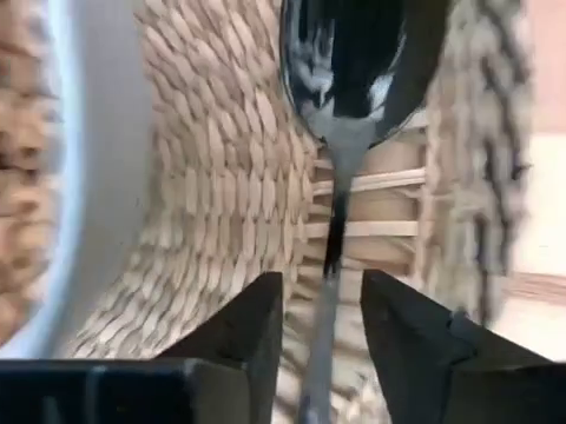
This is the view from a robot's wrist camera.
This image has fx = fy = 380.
- lens-to-metal spoon at pixel (348, 71) distance: 0.112 m
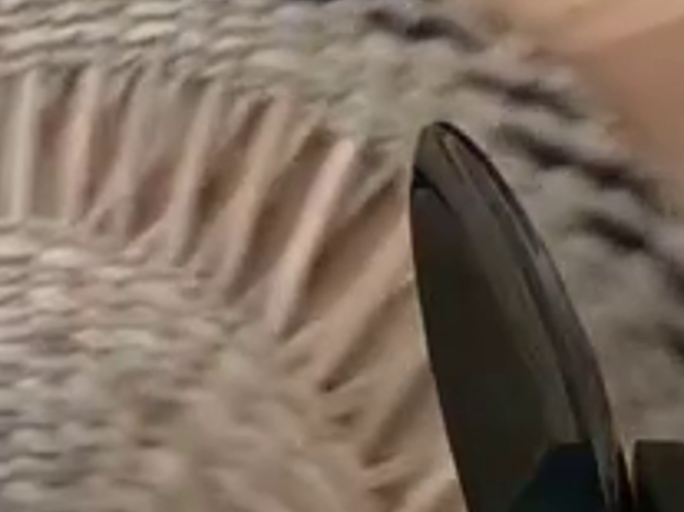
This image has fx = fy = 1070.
- lens-to-pixel (282, 490) distance: 0.171 m
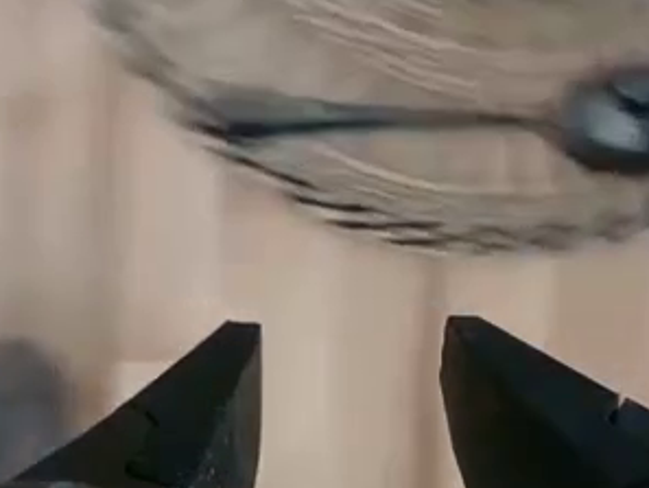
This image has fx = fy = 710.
- lens-to-pixel (282, 121) distance: 0.277 m
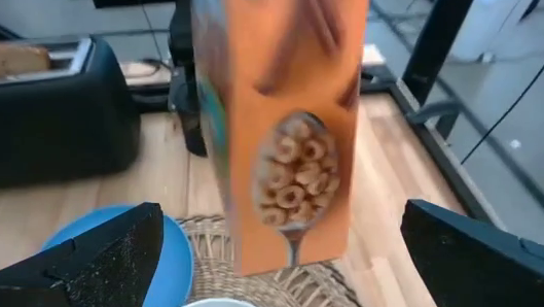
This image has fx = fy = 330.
- lens-to-pixel (9, 222) distance: 0.454 m
